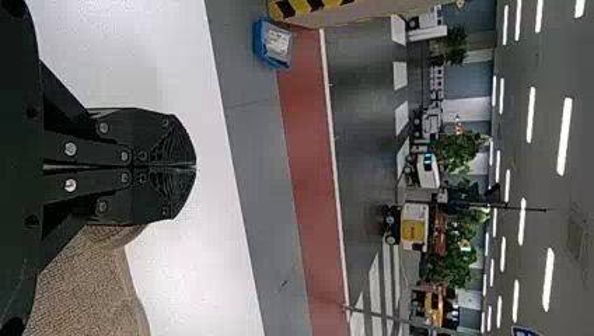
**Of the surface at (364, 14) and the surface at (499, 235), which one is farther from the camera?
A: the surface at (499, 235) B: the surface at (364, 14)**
A

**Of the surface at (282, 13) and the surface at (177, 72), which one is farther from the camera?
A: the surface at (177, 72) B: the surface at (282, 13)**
B

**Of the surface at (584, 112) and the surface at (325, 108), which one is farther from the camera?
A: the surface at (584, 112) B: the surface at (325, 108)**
A

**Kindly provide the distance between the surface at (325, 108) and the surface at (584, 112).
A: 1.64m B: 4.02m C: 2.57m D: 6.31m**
B

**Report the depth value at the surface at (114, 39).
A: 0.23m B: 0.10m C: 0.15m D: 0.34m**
A

